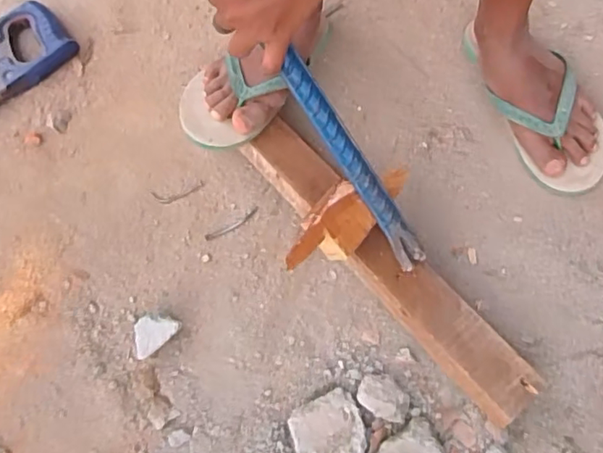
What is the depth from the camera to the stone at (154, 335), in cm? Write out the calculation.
Edge pixels: (136, 358), (178, 320)
True size parallel to the image plane ≈ 6.1 cm
Size in pixels = √((178 − 136)² + (358 − 320)²) = 57 px
Focal length ≈ 570 px
Distance from the camera = focal length × true size ÷ size in pixels = 570 × 6.1 ÷ 57 = 61.0 cm
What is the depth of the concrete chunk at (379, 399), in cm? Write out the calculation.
Edge pixels: (361, 380), (407, 417)
True size parallel to the image plane ≈ 5.9 cm
Size in pixels = √((407 − 361)² + (417 − 380)²) = 59 px
Distance from the camera = focal length × true size ÷ size in pixels = 570 × 5.9 ÷ 59 = 57.0 cm
